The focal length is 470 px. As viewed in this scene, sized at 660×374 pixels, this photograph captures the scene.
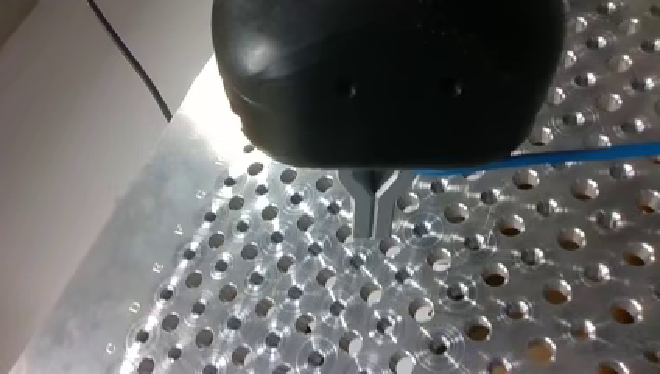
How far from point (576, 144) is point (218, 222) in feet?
0.51

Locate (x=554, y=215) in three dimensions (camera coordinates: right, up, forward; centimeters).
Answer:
(8.0, -0.7, 17.2)

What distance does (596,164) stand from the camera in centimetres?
17.5

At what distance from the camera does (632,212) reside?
0.16 m

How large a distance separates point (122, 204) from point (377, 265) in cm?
14.4

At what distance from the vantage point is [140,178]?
25.4 centimetres

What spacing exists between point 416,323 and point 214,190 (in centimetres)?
11.8

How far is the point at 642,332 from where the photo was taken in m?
0.15

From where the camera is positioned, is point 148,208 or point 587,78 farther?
point 148,208

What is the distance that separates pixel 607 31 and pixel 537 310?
123 mm

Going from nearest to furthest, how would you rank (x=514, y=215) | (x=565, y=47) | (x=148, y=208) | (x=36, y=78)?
(x=514, y=215)
(x=565, y=47)
(x=148, y=208)
(x=36, y=78)

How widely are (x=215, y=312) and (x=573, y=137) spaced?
0.16 m

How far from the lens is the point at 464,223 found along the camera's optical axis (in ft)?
0.60

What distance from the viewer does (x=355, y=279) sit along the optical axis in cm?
18.7

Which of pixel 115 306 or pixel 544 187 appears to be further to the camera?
pixel 115 306

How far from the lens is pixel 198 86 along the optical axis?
276 millimetres

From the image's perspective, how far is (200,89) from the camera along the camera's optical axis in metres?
0.27

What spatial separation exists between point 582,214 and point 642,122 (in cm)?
4.3

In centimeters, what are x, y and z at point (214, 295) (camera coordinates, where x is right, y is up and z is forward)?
(-5.2, -4.2, 20.4)

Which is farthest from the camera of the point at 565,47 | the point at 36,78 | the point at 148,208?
the point at 36,78

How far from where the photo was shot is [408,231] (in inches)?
7.43

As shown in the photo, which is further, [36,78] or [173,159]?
[36,78]

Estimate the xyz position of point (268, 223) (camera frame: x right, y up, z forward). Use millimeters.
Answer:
(-30, -12, 213)
